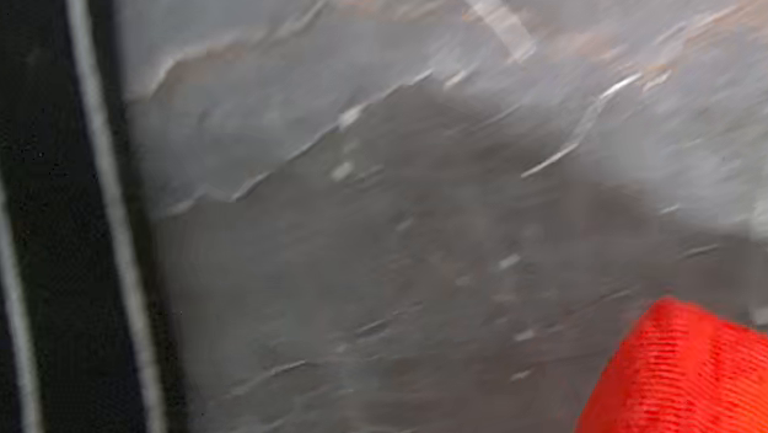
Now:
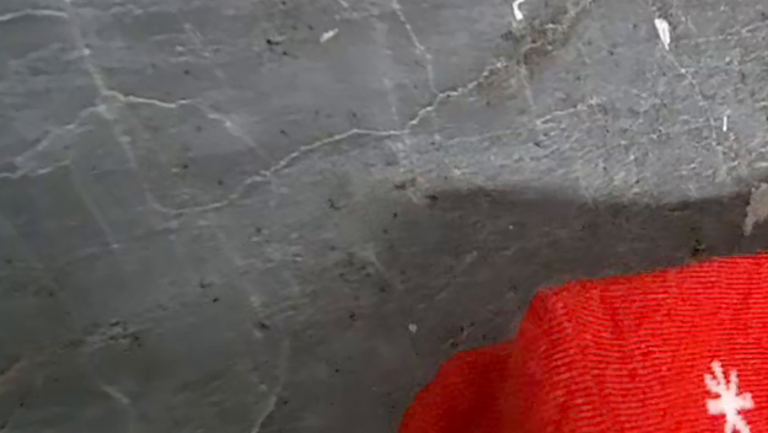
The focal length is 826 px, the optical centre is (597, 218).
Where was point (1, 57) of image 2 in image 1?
[290, 393]
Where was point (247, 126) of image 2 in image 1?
out of view
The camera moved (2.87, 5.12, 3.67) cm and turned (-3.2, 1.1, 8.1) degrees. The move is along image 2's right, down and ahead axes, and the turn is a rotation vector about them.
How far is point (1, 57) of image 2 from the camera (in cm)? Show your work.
Match in image 1: (290, 393)
Lens distortion: small, but non-square pixels can throw off triangulation
Estimated depth ≈ 11.7 cm
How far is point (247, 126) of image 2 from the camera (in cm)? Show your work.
Match in image 1: out of view, so can't triangulate
Estimated depth ≈ 12.9 cm
